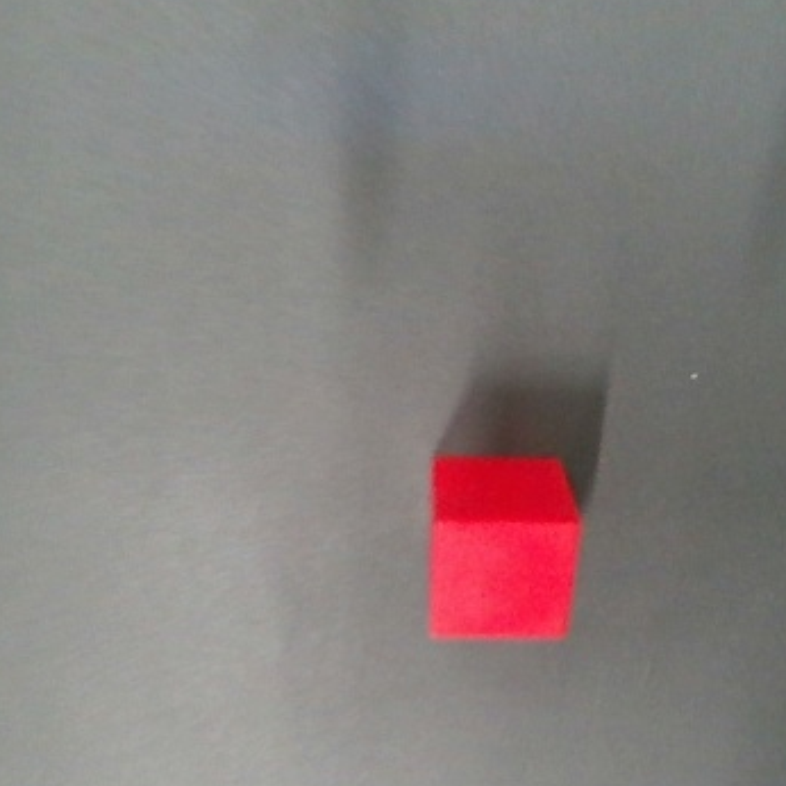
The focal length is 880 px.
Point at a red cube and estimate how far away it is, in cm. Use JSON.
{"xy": [505, 514], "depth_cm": 21.6}
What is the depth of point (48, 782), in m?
0.298
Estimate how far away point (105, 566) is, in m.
0.256
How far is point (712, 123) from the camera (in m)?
0.204
